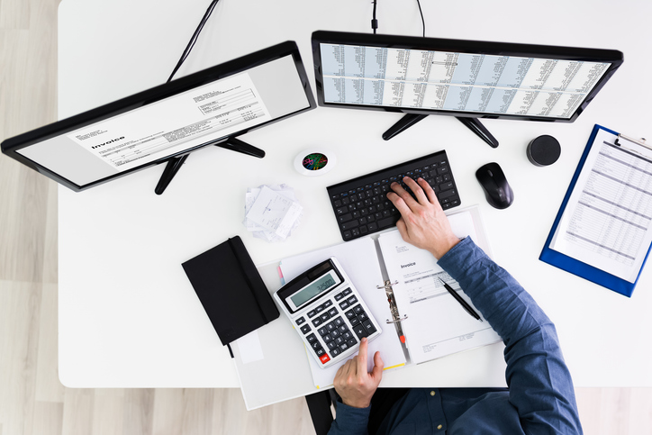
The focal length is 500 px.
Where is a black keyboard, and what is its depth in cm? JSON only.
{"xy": [374, 189], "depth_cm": 111.1}
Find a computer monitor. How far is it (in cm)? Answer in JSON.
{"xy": [458, 77], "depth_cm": 92.7}
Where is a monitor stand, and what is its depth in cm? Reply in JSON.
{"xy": [464, 121], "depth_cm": 112.8}
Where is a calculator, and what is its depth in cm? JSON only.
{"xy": [327, 312], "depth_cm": 107.2}
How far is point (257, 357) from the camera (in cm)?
109.5
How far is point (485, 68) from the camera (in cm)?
90.0
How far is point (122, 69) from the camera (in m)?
1.163
